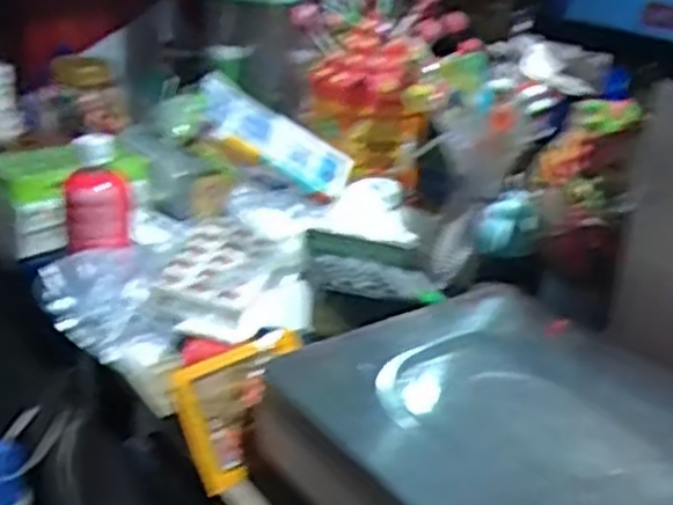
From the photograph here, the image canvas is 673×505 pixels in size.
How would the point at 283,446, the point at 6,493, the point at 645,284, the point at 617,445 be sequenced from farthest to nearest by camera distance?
the point at 6,493
the point at 645,284
the point at 283,446
the point at 617,445

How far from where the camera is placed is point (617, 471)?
1.707 ft

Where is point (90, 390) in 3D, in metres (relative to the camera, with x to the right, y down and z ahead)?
(-0.248, 0.140, 0.872)

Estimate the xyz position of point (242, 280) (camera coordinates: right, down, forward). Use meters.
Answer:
(-0.090, 0.027, 0.824)

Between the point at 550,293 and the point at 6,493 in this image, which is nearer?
the point at 550,293

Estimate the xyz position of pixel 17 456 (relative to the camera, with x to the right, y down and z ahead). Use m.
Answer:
(-0.333, 0.214, 0.905)

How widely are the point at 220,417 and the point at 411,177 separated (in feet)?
1.518

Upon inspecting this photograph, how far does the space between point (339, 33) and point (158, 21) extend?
0.404 meters

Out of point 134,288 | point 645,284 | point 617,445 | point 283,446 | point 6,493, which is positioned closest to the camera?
point 617,445

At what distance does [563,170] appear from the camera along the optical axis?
2.478 ft

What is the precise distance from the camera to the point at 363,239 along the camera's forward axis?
0.866 meters

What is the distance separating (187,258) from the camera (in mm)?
838

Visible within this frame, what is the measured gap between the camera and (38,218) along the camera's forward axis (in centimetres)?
87.0

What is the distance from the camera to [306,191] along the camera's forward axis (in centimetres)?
90.0

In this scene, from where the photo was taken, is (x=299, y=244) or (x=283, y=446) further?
(x=299, y=244)

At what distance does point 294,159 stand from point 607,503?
1.648 ft

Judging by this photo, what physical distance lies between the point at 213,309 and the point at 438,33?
15.41 inches

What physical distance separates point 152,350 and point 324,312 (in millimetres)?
157

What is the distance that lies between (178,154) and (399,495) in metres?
0.548

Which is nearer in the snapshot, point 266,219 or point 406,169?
point 266,219

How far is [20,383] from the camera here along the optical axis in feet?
3.592

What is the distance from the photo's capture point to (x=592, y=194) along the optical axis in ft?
2.437

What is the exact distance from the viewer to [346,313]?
756 millimetres
